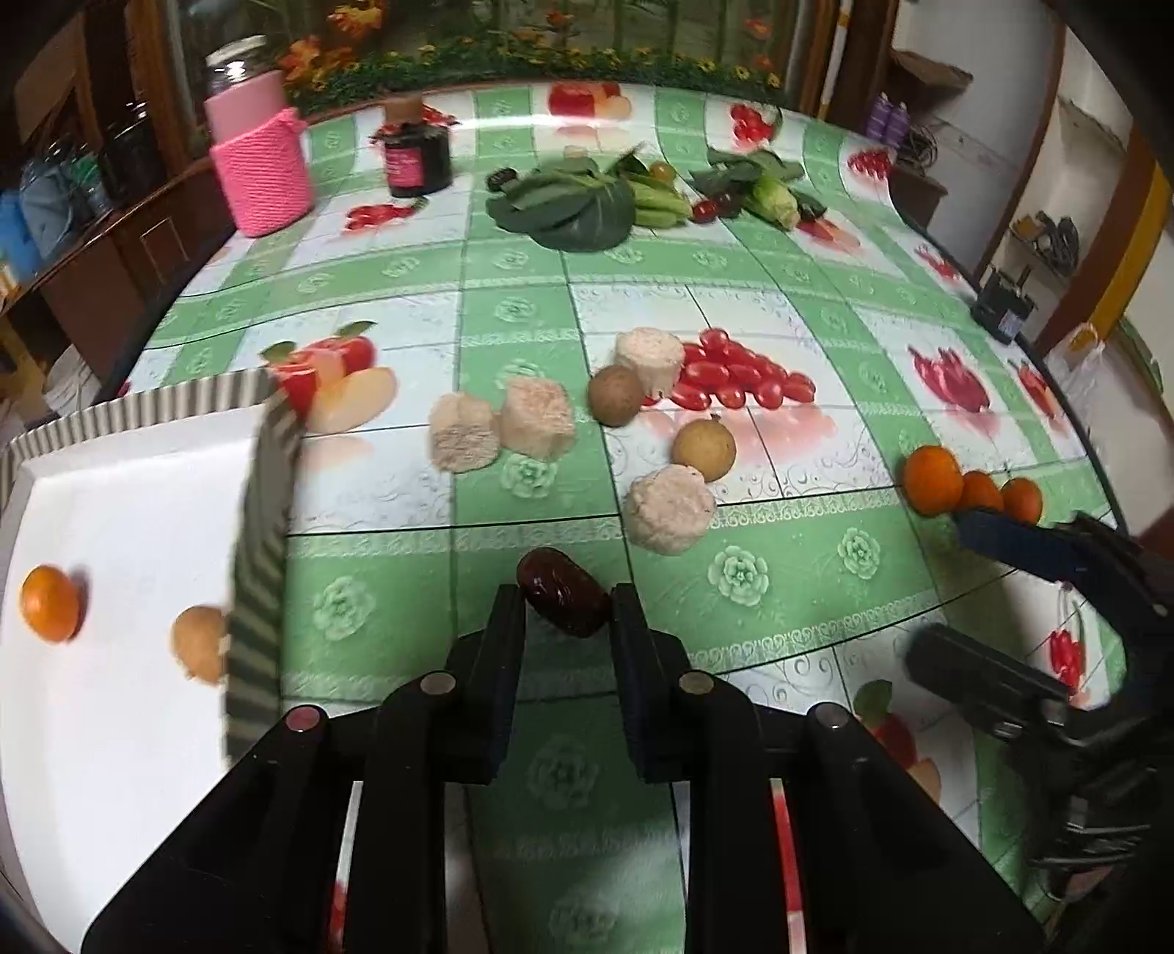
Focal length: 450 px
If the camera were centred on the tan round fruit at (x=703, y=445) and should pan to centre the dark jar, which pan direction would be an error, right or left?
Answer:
right
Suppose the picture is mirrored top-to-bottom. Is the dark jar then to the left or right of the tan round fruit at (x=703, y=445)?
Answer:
left
